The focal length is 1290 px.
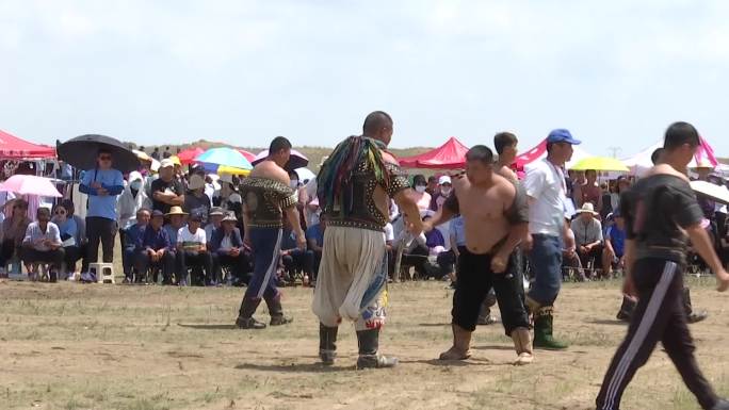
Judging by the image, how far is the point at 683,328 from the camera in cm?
771

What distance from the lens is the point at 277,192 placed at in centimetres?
1247

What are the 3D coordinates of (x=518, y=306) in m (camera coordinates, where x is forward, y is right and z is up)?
(10.14, 1.21, -0.80)

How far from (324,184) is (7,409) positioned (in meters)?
3.01

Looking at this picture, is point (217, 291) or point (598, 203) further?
point (598, 203)

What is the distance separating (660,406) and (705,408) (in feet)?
2.49

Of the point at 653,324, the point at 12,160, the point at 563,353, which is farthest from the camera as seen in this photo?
the point at 12,160

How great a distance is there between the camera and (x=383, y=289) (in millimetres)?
9789

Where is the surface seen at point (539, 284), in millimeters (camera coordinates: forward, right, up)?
(10758, 1467, -669)

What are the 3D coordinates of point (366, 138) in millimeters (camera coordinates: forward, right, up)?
(9703, 12, 499)

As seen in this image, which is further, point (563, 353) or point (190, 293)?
point (190, 293)

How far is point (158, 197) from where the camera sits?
2044 centimetres

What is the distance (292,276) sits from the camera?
19.9m

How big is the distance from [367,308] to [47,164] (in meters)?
23.5

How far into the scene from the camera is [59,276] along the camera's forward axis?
19859 mm

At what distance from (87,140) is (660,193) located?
13.5 m

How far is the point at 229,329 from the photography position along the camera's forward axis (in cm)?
1280

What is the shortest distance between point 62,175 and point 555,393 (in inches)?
926

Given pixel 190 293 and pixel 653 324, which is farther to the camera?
pixel 190 293

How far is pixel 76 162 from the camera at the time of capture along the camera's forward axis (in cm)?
2009

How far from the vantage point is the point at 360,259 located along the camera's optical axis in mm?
9680

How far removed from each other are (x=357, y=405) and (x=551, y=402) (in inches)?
50.5

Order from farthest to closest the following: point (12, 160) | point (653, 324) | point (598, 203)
point (12, 160) → point (598, 203) → point (653, 324)
